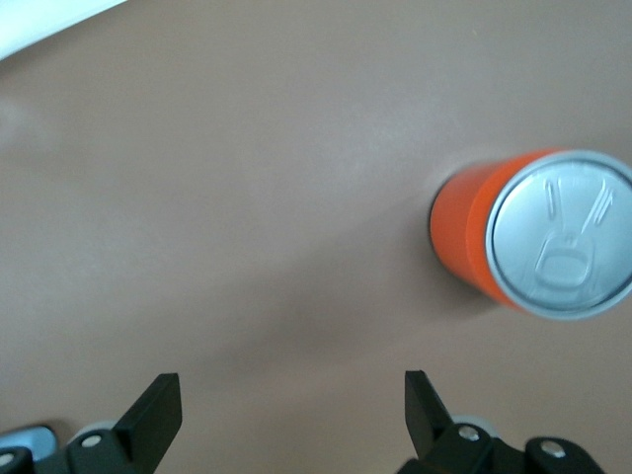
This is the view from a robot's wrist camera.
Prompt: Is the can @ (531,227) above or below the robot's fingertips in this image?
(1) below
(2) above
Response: (2)

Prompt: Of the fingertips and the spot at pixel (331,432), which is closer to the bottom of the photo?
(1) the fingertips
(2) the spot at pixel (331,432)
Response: (2)

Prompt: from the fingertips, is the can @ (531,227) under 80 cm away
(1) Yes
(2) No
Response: (1)

